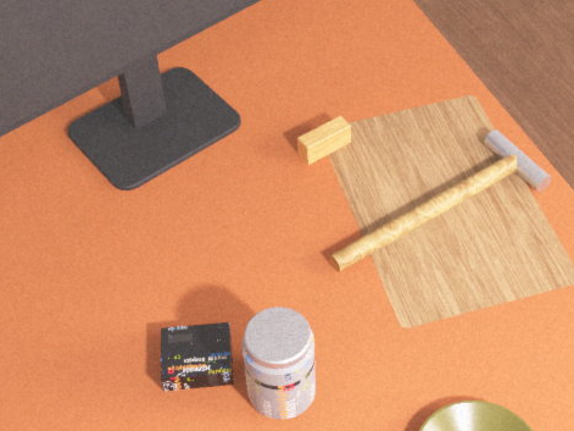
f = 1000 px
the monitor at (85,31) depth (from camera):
1.3 metres
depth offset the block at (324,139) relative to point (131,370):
0.2 metres
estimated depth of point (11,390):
1.2 metres
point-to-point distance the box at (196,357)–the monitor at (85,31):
0.4 metres
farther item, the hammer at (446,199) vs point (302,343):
The hammer at (446,199)
